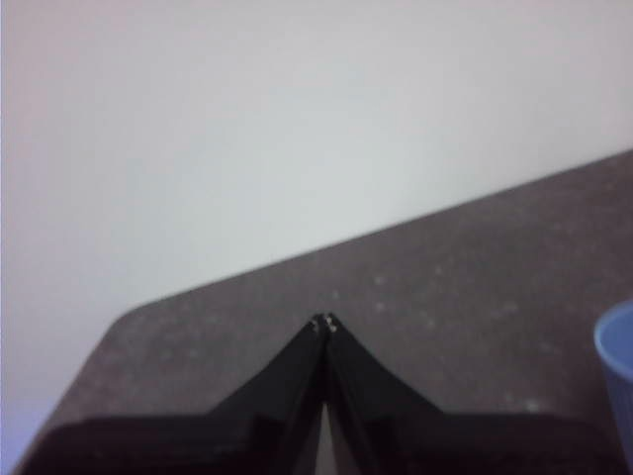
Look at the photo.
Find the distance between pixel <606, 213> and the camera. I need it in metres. Close to 0.624 m.
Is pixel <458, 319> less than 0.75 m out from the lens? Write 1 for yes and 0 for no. 1
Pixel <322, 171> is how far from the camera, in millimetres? Looks like 771 mm.
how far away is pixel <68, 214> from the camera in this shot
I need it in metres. Its depth is about 0.724 m.
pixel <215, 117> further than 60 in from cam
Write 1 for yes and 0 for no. 0
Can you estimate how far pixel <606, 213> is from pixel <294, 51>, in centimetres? Approximately 51.4 cm.
